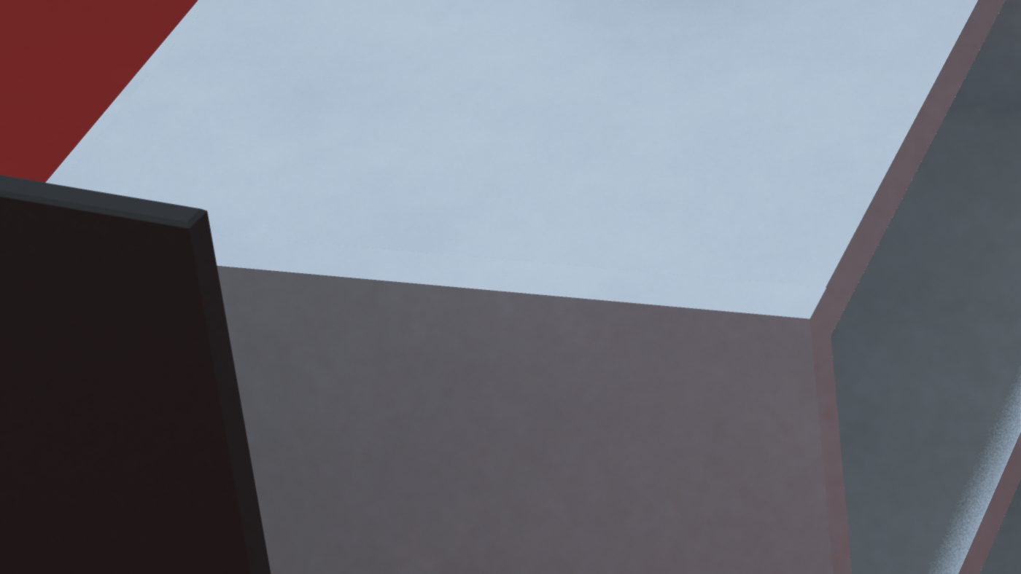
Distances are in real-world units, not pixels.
Q1. Judging from the image, how far is pixel (633, 433) from pixel (294, 25)?
A1. 201 mm

Q2. Judging from the image, how far is pixel (254, 402) from pixel (903, 219)?
A2. 341 mm

Q3. Judging from the image, how far is pixel (206, 569) from pixel (1004, 548)?
A3. 589 mm

Q4. Say the depth of pixel (903, 219).
A4. 1430 mm

Q5. Tell me the distance between the camera and pixel (254, 402).
A5. 1160 mm

Q6. I'd like the distance from the camera to pixel (206, 569).
A6. 1004 mm

Q7. Which of these is closer to the viewer: pixel (294, 25) or pixel (1004, 548)?
A7. pixel (294, 25)

Q8. I'd like the distance from the camera to pixel (264, 212).
A8. 1162 mm

